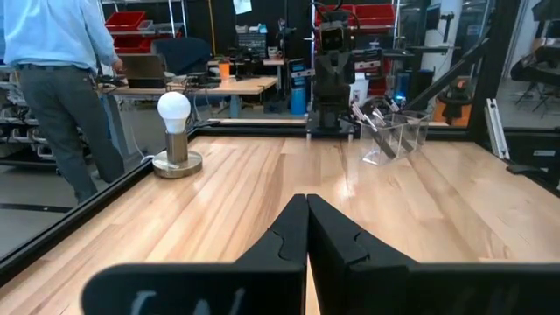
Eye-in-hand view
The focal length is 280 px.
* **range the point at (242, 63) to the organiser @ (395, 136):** 2087 mm.
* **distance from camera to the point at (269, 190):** 491 mm.
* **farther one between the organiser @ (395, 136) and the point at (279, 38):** The point at (279, 38).
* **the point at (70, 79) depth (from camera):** 1442 mm.
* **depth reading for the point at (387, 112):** 633 mm.
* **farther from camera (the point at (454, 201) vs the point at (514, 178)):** The point at (514, 178).
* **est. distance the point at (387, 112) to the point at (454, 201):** 257 mm.
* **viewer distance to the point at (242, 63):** 2425 mm.
